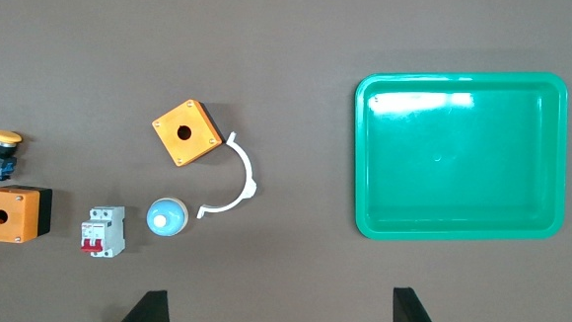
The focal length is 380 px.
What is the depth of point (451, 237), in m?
0.61
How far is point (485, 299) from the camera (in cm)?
64.2
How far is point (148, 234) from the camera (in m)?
0.65
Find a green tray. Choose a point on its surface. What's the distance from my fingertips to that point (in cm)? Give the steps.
Where the fingertips would meet: pixel (281, 295), depth ≈ 16.4 cm
Green tray: pixel (463, 152), depth ≈ 62.8 cm
Ahead = object depth - fingertip depth = 62.8 - 16.4 = 46.4 cm
Right of the fingertips ≈ 26.9 cm
Down from the fingertips ≈ -6.6 cm
Distance = sqrt(ahead^2 + right^2 + down^2) = sqrt(46.4^2 + 26.9^2 + (-6.6)^2) = 54.0 cm
